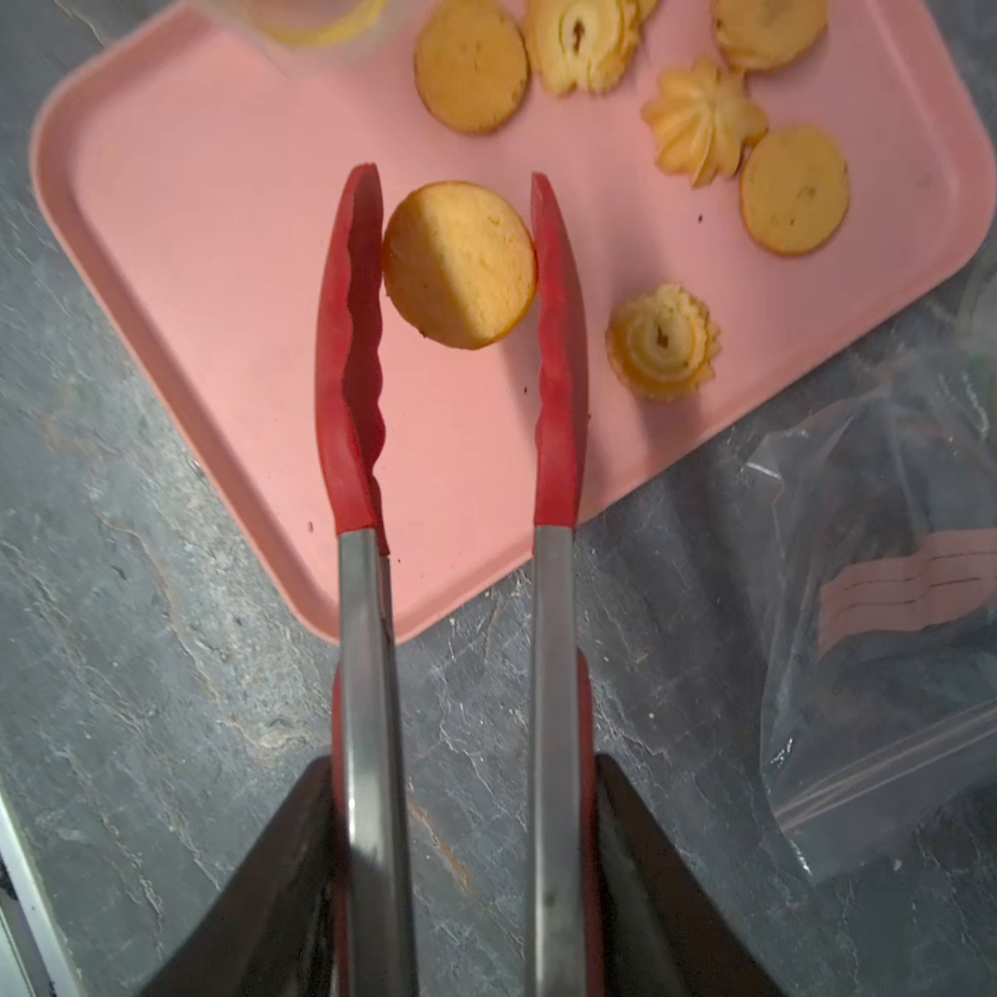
[INFO] the pink tray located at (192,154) distance from fingertips: 8.7 inches
[INFO] fingertip-to-plain round cookie located at (458,243) distance: 4.8 inches
